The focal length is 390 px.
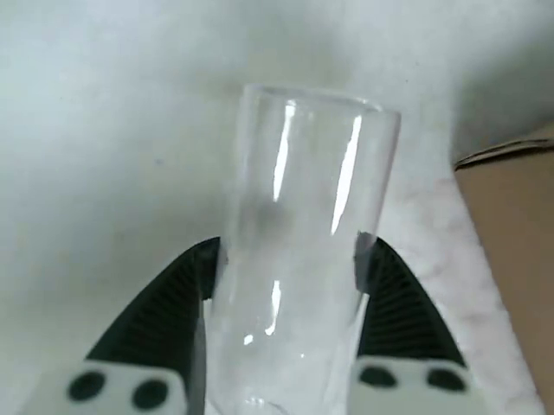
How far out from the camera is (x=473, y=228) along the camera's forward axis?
173 millimetres

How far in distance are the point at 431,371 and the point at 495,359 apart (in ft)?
0.39

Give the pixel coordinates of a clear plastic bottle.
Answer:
(303, 173)

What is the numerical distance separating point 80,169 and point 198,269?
0.06 m

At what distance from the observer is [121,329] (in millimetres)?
90

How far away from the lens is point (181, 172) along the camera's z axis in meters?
0.15

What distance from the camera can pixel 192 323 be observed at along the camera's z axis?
97 mm

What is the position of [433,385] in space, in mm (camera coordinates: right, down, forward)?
(27, 33, 73)

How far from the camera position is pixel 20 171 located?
13.6 centimetres

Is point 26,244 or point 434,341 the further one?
point 26,244

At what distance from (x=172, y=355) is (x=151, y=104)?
0.10 m

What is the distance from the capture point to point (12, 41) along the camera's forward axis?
0.467 feet

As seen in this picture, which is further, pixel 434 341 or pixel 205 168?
pixel 205 168

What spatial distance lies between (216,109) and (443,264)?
115 mm

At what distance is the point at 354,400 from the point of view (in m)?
0.07

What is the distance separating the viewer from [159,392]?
7.2cm

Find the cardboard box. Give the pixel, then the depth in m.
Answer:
(511, 225), 0.151 m

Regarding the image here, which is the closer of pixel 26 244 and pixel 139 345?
pixel 139 345

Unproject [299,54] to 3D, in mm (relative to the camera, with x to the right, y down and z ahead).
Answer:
(4, -63, 161)
